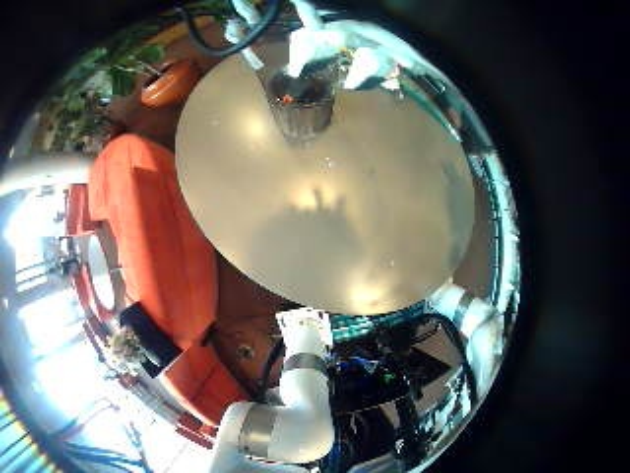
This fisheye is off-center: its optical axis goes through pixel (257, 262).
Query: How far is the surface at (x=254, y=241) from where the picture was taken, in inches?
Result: 11.7 in from the camera.
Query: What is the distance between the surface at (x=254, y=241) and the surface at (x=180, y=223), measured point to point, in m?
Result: Around 0.619 m, point to point.
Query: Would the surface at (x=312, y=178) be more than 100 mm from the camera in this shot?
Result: yes
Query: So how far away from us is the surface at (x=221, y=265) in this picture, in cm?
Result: Somewhere near 111.9 cm.
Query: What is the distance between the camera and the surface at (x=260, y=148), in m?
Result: Roughly 0.253 m.
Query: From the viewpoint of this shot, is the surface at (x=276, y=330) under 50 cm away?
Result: no
